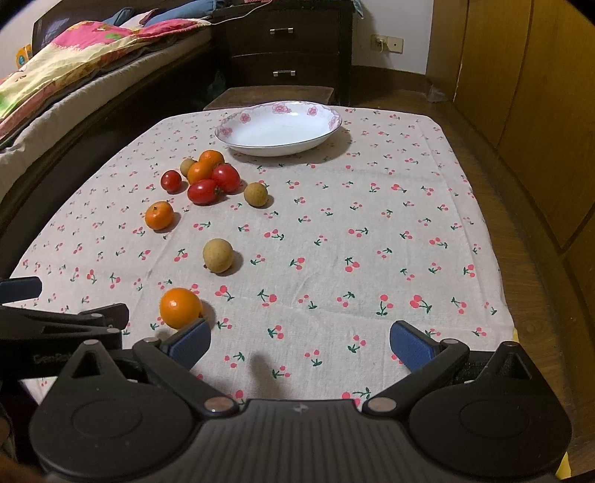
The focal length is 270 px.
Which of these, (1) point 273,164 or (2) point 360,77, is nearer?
(1) point 273,164

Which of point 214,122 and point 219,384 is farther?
point 214,122

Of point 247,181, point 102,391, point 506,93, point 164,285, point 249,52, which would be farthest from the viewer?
point 249,52

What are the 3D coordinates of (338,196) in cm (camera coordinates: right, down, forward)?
(4.2, -6.8, 29.9)

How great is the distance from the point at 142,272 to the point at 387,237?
0.791 ft

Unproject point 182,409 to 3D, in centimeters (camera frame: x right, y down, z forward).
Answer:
(-2.6, 3.4, 5.1)

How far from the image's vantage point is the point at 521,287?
0.514 meters

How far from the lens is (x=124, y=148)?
43.4cm

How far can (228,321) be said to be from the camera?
0.207 metres

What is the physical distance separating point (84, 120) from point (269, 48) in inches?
32.62

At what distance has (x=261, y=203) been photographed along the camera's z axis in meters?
0.288

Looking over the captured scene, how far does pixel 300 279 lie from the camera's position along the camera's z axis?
9.08 inches

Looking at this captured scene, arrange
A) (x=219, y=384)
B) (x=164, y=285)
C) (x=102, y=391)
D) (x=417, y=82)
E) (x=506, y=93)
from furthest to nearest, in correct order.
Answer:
(x=417, y=82) → (x=506, y=93) → (x=164, y=285) → (x=219, y=384) → (x=102, y=391)

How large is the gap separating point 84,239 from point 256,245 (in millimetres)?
234

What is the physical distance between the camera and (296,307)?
0.214m

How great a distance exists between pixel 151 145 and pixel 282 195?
0.319 meters

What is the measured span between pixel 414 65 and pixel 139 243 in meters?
1.592

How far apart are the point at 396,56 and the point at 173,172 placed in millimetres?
1451

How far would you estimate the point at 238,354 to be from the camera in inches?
7.51

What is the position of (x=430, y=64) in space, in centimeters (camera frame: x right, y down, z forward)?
(68.6, -102.3, 106.9)

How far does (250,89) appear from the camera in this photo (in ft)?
1.958

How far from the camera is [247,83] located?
101.4cm
